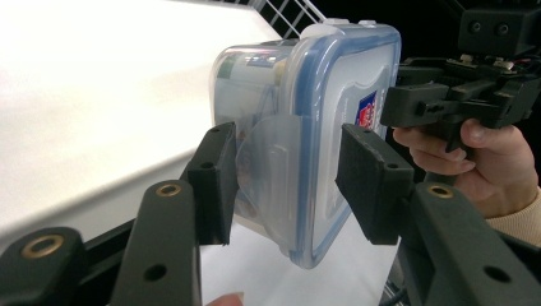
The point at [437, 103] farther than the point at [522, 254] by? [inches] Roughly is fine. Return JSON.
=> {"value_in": 4}
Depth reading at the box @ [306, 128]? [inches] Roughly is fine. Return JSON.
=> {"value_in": 4}
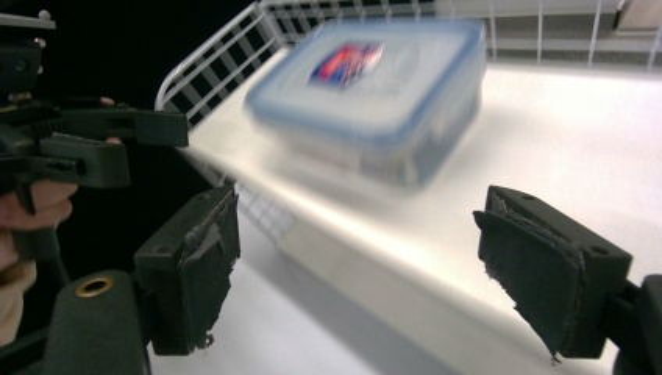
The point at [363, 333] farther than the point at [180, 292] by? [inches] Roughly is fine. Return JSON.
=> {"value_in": 11}
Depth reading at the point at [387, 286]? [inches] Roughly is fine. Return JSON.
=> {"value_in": 14}
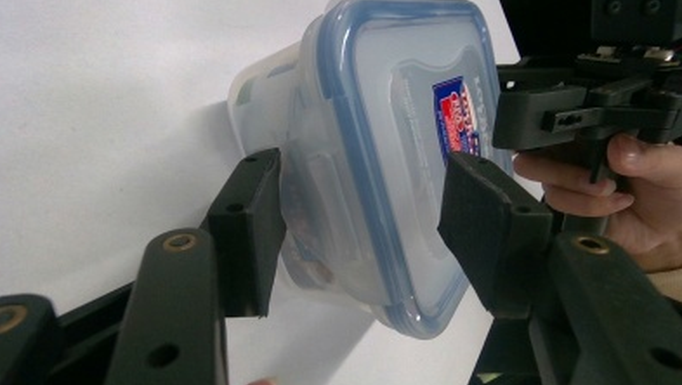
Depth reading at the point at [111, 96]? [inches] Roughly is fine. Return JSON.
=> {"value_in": 4}
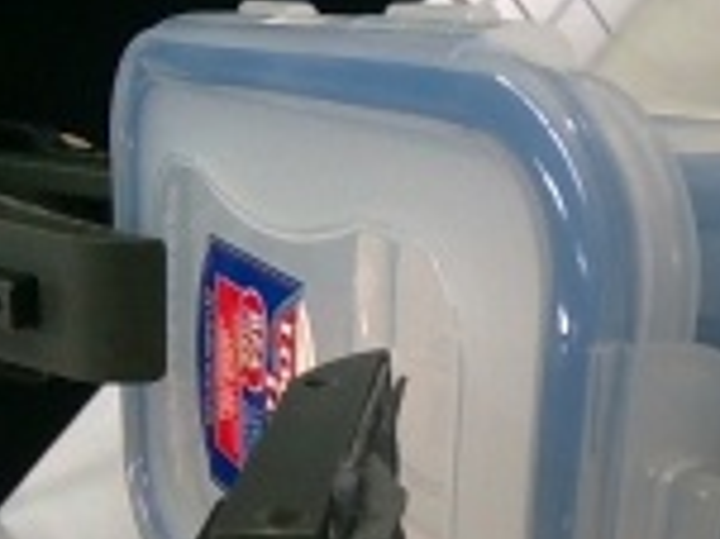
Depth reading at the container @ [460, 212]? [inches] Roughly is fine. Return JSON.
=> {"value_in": 3}
